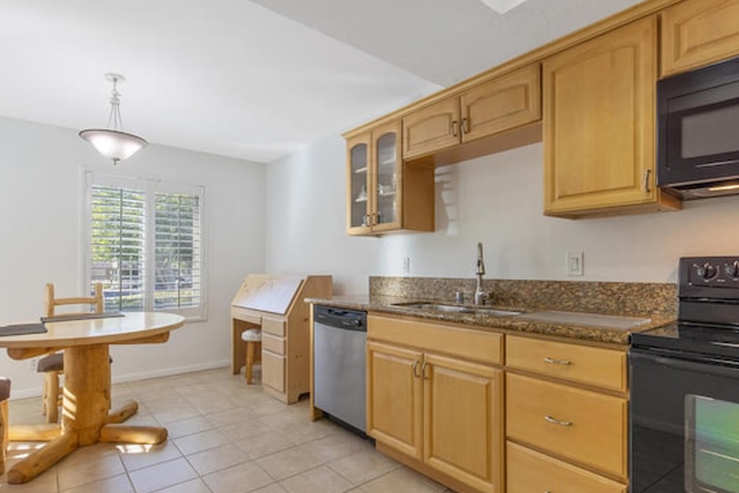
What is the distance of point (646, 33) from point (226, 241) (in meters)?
4.14

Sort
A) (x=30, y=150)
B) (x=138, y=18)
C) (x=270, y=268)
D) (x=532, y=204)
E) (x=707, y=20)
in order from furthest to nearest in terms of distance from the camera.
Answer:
(x=270, y=268), (x=30, y=150), (x=532, y=204), (x=138, y=18), (x=707, y=20)

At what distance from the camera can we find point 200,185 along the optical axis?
446cm

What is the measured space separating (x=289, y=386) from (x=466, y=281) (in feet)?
5.73

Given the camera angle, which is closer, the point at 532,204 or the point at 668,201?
the point at 668,201

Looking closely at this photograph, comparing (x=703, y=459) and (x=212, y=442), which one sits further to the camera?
(x=212, y=442)

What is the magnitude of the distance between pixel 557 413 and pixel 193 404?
2827 mm

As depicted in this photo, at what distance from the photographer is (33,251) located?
3.48 m

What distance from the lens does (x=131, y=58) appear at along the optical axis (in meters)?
2.41

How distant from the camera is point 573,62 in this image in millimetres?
1925

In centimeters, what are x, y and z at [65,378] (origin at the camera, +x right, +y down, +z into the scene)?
(-197, 86, 254)

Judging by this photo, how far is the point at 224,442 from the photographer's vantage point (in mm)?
2626

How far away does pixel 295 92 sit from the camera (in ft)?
9.79

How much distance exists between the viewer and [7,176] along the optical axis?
337cm

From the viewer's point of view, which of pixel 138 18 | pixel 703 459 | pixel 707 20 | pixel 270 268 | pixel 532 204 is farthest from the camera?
pixel 270 268

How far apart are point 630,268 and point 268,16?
7.12 feet

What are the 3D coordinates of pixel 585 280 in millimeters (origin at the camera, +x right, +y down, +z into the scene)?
(1115, 174, 2173)

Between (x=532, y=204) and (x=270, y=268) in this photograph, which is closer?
(x=532, y=204)

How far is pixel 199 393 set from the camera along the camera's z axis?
141 inches

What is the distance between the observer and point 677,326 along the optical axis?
1.65 meters

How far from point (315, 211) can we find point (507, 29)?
2660 millimetres

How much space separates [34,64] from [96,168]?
4.89 feet

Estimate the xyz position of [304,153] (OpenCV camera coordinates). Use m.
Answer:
(-0.71, -1.01, 4.36)
